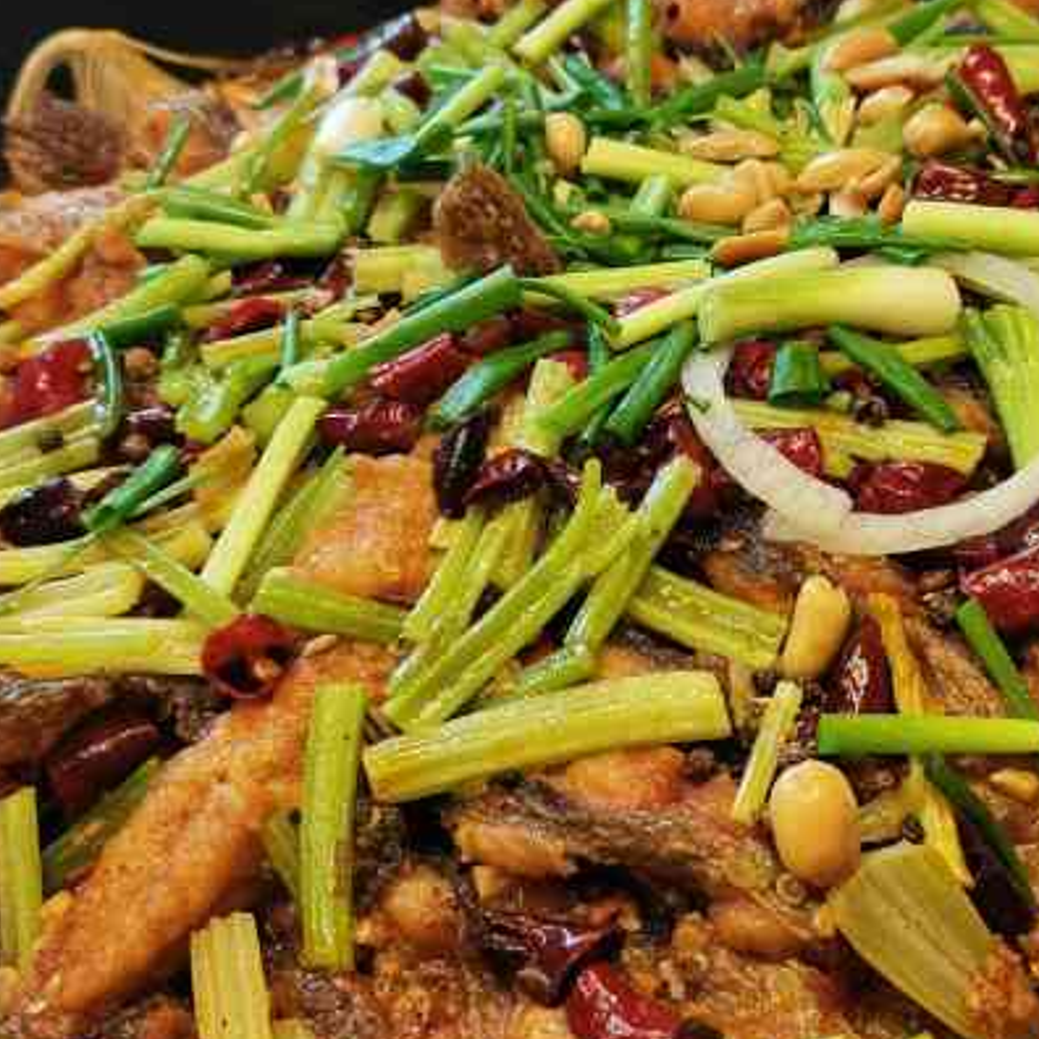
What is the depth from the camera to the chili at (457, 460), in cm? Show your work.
Edges: (477, 414), (450, 520)
Actual size across the line of sight ≈ 1.7 cm
Apparent size = √((477 - 450)² + (520 - 414)²) = 109 px
Focal length ≈ 1840 px
Distance = focal length · actual size / apparent size = 1840 · 1.7 / 109 = 28.7 cm
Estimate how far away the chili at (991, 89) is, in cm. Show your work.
Edges: (969, 47), (1017, 147)
Actual size across the line of sight ≈ 2.0 cm
Apparent size = √((1017 - 969)² + (147 - 47)²) = 111 px
Distance = focal length · actual size / apparent size = 1840 · 2.0 / 111 = 33.2 cm
